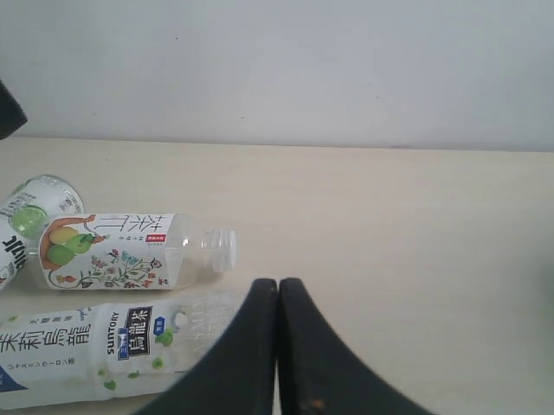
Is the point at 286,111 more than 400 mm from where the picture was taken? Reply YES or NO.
YES
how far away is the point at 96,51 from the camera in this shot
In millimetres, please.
~646 mm
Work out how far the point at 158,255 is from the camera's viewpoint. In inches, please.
~14.6 in
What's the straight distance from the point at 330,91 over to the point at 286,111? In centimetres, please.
~7.4 cm
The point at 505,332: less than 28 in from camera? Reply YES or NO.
YES
